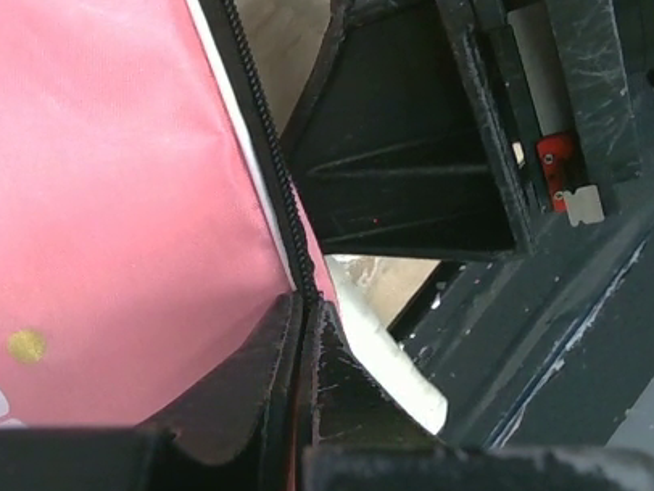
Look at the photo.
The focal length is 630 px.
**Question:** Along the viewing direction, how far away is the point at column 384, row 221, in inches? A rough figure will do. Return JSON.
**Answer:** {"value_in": 6}

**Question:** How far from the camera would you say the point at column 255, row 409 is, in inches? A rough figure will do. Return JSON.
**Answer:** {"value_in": 3}

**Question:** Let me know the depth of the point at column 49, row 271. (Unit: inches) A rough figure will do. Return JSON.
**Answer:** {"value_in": 6}

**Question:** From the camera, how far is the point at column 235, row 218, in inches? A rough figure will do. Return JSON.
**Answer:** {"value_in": 6}

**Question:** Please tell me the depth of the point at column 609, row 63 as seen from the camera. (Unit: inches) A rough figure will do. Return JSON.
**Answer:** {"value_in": 4}

